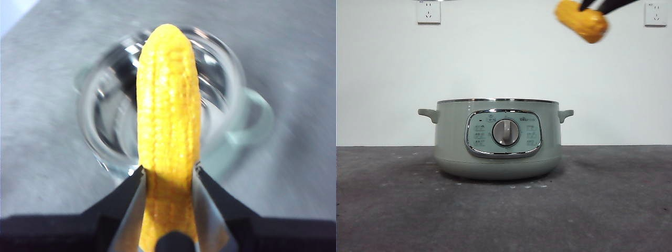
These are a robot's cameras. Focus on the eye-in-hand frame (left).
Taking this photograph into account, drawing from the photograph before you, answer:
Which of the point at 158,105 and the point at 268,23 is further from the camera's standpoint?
the point at 268,23

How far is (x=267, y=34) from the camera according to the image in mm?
496

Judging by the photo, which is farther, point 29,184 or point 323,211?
point 29,184

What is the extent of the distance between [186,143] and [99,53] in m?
0.546

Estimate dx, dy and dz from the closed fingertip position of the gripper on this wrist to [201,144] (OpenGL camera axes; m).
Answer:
(0.033, 0.007, -0.149)

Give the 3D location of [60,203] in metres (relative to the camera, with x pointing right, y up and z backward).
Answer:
(-0.200, -0.140, -0.426)

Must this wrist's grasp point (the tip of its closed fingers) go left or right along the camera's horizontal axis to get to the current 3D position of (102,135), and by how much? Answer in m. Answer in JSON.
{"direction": "left", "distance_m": 0.100}

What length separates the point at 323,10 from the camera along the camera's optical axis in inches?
19.33

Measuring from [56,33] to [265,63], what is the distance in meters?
0.574

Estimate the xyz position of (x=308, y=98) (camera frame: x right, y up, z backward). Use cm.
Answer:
(23.3, 4.5, -40.8)

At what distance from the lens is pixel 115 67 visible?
35.9 cm

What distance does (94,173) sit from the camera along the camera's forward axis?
0.440 m

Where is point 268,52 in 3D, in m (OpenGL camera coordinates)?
(0.191, 0.146, -0.474)

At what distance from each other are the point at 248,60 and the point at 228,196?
0.433 m

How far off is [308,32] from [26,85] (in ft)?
2.152

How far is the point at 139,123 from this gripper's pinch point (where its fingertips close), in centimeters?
3.5

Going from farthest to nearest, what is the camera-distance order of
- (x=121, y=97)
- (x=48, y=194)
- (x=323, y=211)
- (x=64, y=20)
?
(x=64, y=20) → (x=48, y=194) → (x=121, y=97) → (x=323, y=211)

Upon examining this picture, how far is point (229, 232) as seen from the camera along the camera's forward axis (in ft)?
0.246

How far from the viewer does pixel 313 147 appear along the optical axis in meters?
0.369

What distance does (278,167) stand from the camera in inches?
14.45

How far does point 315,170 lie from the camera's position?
0.352m

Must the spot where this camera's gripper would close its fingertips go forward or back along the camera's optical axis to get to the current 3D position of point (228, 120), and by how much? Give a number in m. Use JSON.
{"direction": "forward", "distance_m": 0.151}

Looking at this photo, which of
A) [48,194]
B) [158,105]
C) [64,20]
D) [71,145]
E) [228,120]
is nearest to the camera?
[158,105]

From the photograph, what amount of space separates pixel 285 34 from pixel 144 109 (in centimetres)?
47.4

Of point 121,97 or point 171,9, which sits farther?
point 171,9

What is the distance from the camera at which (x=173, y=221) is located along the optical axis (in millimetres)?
123

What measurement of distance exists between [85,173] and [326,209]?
1.289 feet
